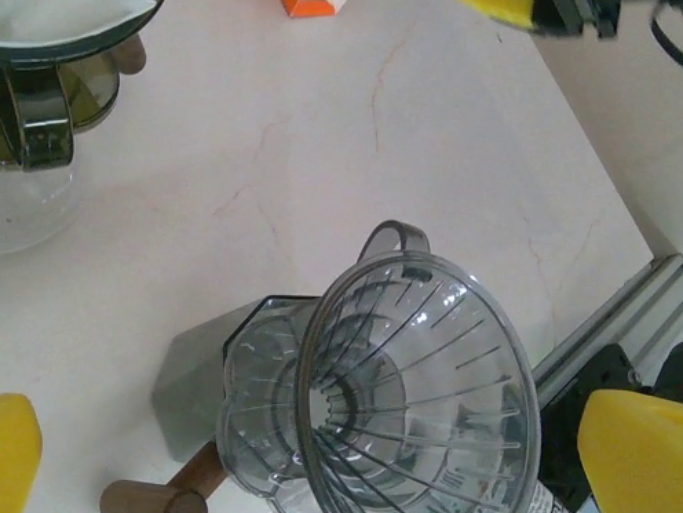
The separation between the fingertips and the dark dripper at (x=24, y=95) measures 11 cm.
